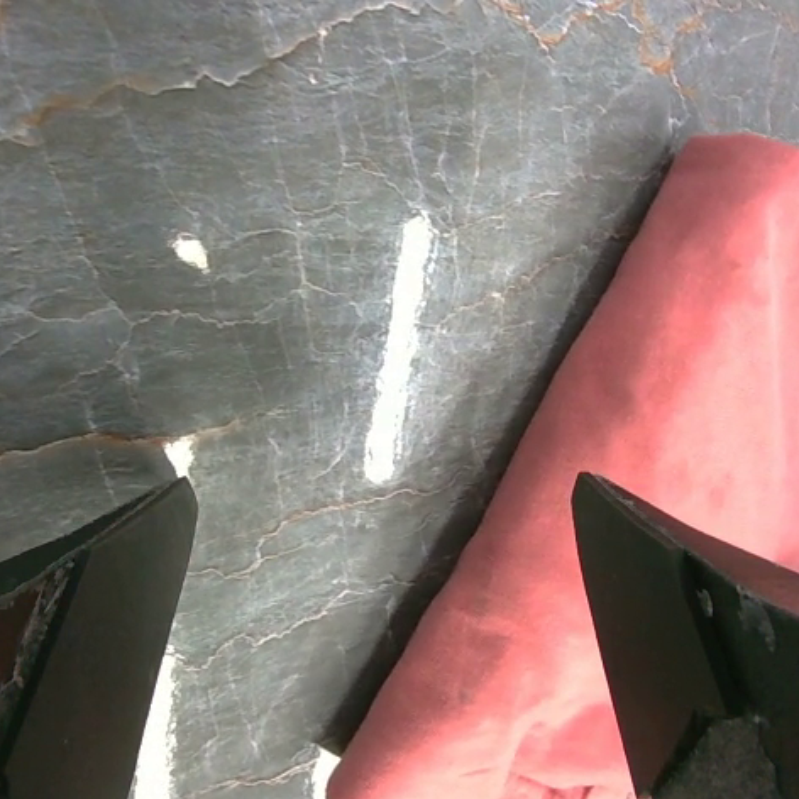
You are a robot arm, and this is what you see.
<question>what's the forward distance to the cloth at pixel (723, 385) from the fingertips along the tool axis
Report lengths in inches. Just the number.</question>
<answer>2.0</answer>
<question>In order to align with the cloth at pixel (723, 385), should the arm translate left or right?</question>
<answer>right</answer>
